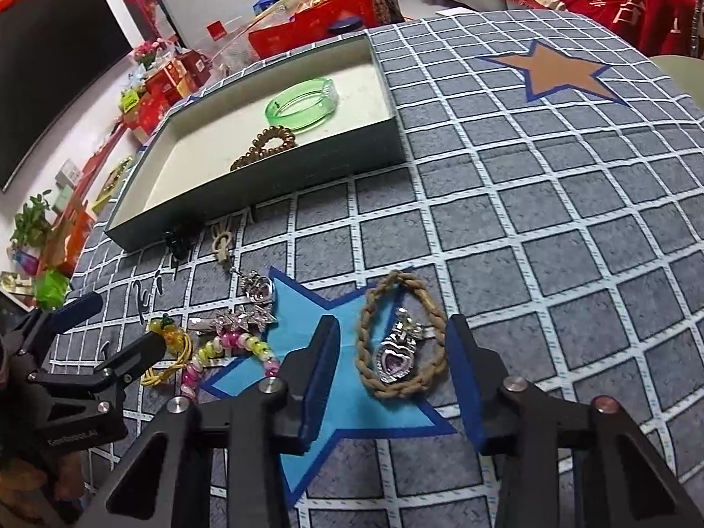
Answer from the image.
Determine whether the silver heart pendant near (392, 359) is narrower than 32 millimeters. yes
